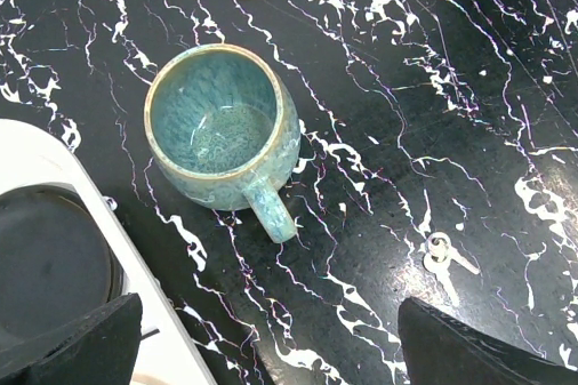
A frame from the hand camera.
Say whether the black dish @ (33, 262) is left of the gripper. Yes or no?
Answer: yes
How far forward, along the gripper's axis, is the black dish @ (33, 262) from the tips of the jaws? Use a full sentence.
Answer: The forward distance from the fingertips along the tool axis to the black dish @ (33, 262) is 14.3 centimetres.
